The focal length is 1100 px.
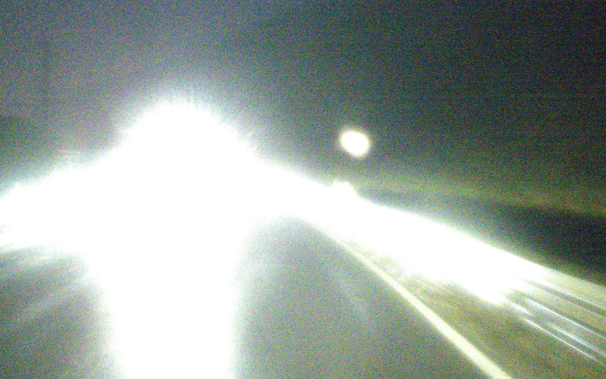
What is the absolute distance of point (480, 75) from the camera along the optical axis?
74479 millimetres

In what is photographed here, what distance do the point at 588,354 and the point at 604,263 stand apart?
597 cm

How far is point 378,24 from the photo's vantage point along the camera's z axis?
39.6 metres

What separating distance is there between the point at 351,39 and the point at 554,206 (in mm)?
19528

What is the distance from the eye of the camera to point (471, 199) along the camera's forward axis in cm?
2901

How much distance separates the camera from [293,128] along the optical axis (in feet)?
131

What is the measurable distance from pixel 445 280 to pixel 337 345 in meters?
4.42

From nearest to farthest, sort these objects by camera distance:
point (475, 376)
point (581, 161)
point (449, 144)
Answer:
point (475, 376) → point (581, 161) → point (449, 144)

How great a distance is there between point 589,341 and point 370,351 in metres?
1.97

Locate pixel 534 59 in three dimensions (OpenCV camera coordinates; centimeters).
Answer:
(1279, -714, 6088)

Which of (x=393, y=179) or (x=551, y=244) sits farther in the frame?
(x=393, y=179)

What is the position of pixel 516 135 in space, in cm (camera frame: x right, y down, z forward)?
(712, -179, 3669)

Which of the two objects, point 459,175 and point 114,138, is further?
point 114,138

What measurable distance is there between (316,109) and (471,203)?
12424mm

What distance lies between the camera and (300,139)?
131 ft

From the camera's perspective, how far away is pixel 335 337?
34.0ft

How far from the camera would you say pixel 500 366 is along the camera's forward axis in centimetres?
878

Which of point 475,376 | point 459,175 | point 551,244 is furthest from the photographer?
point 459,175

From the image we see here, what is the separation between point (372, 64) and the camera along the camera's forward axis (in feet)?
130

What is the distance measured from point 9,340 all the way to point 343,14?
1208 inches

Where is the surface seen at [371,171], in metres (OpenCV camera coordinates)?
(2.50, -0.63, 39.97)

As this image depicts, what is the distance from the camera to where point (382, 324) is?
431 inches

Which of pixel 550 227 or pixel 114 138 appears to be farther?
pixel 114 138
